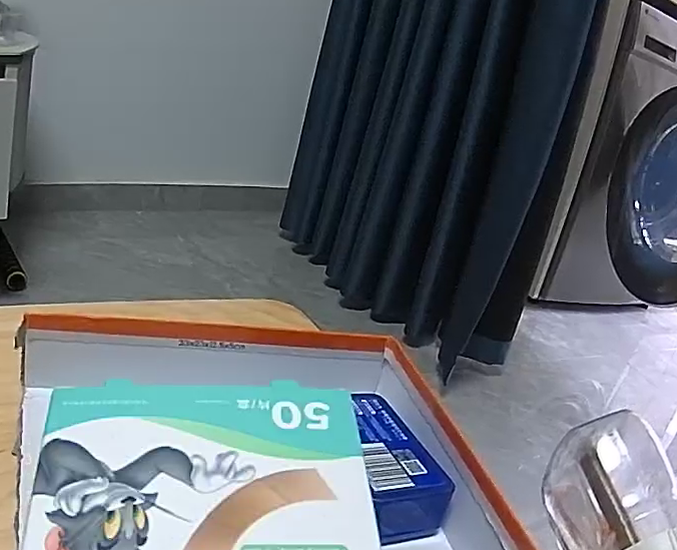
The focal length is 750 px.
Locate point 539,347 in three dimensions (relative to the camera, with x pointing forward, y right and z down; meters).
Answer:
(1.652, 0.458, 0.149)

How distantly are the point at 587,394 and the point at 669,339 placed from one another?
0.669 meters

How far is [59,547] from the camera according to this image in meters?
0.115

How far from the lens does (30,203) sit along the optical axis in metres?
1.619

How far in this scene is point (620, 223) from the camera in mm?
1661

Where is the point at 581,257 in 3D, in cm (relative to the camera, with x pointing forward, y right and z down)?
(185.0, 62.3, -6.1)

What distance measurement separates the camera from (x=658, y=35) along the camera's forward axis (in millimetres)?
1634

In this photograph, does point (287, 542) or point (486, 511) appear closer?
point (287, 542)

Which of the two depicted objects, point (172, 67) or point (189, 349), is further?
point (172, 67)

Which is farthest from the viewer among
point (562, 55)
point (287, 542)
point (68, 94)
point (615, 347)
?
point (615, 347)

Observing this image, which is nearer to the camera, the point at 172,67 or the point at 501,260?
the point at 501,260

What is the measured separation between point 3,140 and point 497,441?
93.9cm

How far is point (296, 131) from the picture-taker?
187.8 cm

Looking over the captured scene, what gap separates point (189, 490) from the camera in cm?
12.9

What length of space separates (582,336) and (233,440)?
5.849 ft

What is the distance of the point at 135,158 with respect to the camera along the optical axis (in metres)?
1.703

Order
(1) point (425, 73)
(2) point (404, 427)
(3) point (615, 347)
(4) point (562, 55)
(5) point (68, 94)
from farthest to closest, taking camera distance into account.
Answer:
(3) point (615, 347), (5) point (68, 94), (1) point (425, 73), (4) point (562, 55), (2) point (404, 427)

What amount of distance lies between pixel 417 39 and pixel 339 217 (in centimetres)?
45.1

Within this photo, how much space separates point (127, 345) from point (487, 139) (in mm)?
1025

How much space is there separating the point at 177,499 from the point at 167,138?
1673mm

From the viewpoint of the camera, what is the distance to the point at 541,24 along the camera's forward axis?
1.173 meters

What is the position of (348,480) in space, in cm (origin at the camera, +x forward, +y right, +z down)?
(14.0, 0.2, 3.9)

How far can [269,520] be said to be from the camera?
0.419ft
